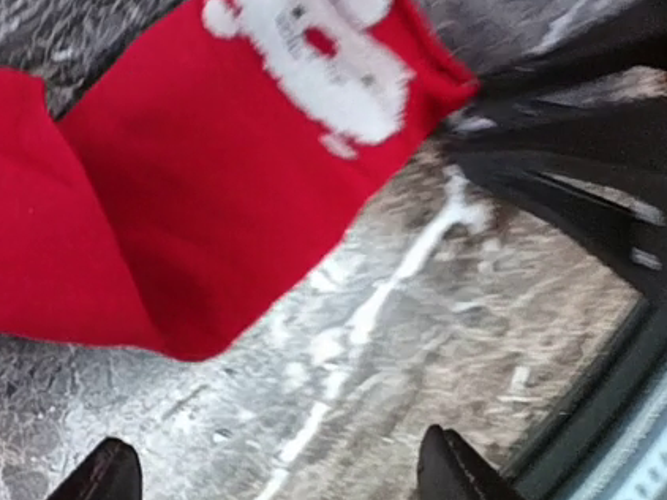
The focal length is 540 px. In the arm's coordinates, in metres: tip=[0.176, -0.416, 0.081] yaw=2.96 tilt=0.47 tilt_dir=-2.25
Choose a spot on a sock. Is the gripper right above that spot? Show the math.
Sock: pixel (146, 220)
Where the gripper would land: (223, 346)
Offset right in the image ≈ -0.022 m
Offset up in the image ≈ 0.041 m
Image right, in the arm's axes = (cos(yaw), sin(yaw)) = (cos(2.96), sin(2.96)) = (-0.984, 0.181)
Image up, in the arm's axes = (-sin(yaw), cos(yaw)) = (-0.181, -0.984)
Move = offset right * image right + offset up * image up = -0.022 * (-0.984, 0.181) + 0.041 * (-0.181, -0.984) = (0.014, -0.044) m
Goal = tip + move = (0.176, -0.416) + (0.014, -0.044) = (0.190, -0.460) m
Length of the move = sqrt(0.014^2 + (-0.044)^2) = 0.046 m
Lined up (within 0.02 m)? 0.046 >= 0.02, so no
